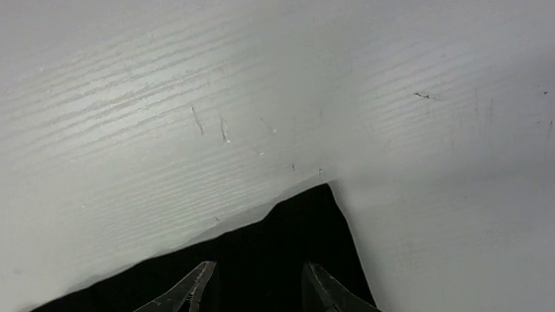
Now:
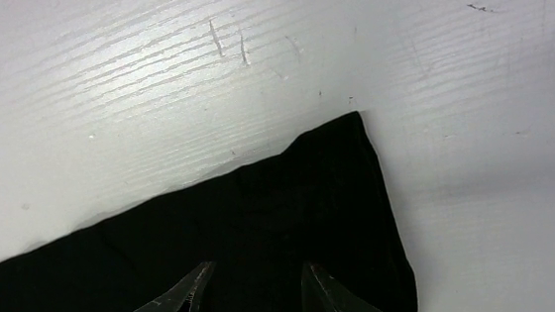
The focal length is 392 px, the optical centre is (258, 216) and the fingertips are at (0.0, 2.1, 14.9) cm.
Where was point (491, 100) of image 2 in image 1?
[440, 171]
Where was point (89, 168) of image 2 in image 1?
[81, 235]
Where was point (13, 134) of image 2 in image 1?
[7, 204]
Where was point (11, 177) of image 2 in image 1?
[4, 245]
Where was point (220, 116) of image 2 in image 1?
[204, 186]
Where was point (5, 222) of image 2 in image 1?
out of view
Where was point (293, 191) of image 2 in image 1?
[274, 252]
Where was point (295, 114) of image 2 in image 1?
[272, 184]
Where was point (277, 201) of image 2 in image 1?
[259, 262]
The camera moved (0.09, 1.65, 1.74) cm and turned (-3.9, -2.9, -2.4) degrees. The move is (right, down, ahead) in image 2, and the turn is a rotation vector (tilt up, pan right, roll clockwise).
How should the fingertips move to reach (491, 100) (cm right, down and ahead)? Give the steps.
Match in image 1: (440, 171)
Lens distortion: small
Without the rotation = (440, 171) rotated by (3.9, 2.9, 2.4) degrees = (469, 151)
Shift in y = 151 − 100 = 51 px
Pixels from centre = 151 − 216 = -65 px
Depth = (focal length × move down − pixels from centre × move ahead) ÷ shift = (392 × 1.65 − (-65) × 1.74) ÷ 51 = (646.8 − (-113.1)) ÷ 51 = 759.9 ÷ 51 = 14.9 cm
Right of the camera ≈ 9.0 cm
Down from the camera ≈ -4.5 cm
Offset = (right, down, depth) − fingertips = (9.0, -4.5, 14.9) − (0.0, 2.1, 14.9) = (9.0, -6.6, 0.0) cm
Would the fingertips close on that exact spot? no
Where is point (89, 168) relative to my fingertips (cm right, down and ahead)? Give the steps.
Match in image 1: (81, 235)
Lens distortion: small
Without the rotation = (81, 235) rotated by (3.9, 2.9, 2.4) degrees = (104, 201)
Shift in y = 201 − 168 = 33 px
Pixels from centre = 201 − 216 = -15 px
Depth = (focal length × move down − pixels from centre × move ahead) ÷ shift = (392 × 1.65 − (-15) × 1.74) ÷ 33 = (646.8 − (-26.1)) ÷ 33 = 672.9 ÷ 33 = 20.4 cm
Right of the camera = (x − centre x) × depth ÷ focal length = (89 − 258) × 20.4 ÷ 392 = -8.8 cm
Down from the camera = (y − centre y) × depth ÷ focal length = (168 − 216) × 20.4 ÷ 392 = -2.5 cm
Offset = (right, down, depth) − fingertips = (-8.8, -2.5, 20.4) − (0.0, 2.1, 14.9) = (-8.8, -4.6, 5.5) cm
Would the fingertips close on that exact spot? no
